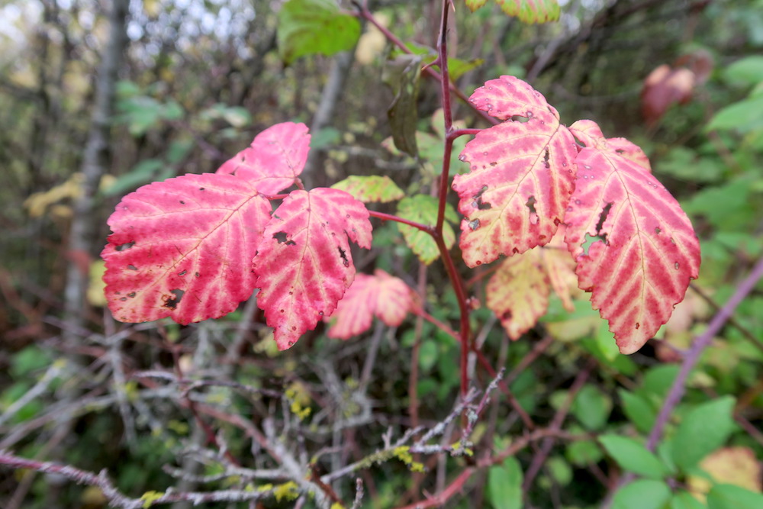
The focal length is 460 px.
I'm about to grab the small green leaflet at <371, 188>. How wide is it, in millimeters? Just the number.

11

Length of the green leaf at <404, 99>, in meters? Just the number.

0.035

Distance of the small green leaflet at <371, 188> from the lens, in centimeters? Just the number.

17.9

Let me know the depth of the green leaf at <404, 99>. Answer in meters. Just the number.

0.163

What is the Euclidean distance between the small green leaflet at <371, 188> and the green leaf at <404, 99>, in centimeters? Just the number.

3.5

